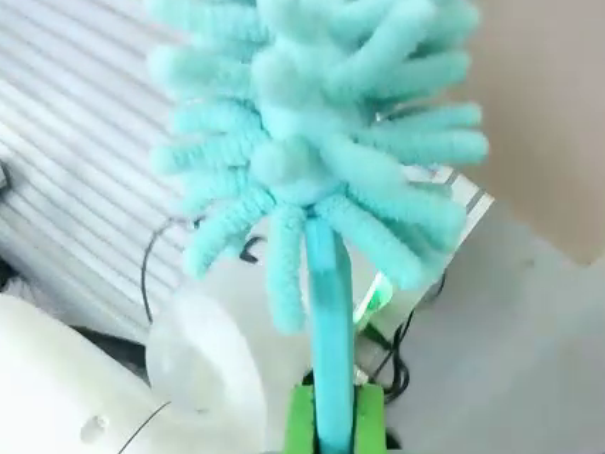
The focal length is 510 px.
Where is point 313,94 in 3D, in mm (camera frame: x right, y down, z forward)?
(2, -25, 94)

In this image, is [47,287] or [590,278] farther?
[590,278]

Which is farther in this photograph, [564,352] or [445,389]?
[445,389]

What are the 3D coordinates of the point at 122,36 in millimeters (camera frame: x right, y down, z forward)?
(-202, -217, 529)

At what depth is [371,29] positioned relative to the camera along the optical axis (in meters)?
0.093

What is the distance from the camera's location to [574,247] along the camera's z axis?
0.315 meters

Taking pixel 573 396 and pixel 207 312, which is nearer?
pixel 207 312

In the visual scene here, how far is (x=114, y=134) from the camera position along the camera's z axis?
1.899 ft

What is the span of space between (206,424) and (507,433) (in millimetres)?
1344

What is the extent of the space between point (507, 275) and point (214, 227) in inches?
46.84

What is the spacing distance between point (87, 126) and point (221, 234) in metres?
0.552

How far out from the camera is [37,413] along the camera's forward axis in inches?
8.03

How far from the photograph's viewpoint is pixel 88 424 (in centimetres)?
21.0

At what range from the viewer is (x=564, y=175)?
0.993 feet

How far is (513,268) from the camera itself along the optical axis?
1.168 metres

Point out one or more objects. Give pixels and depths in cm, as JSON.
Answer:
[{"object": "duster", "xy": [318, 141], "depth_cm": 9.6}]

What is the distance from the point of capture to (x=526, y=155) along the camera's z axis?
30.7cm

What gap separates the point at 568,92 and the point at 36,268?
2.384ft
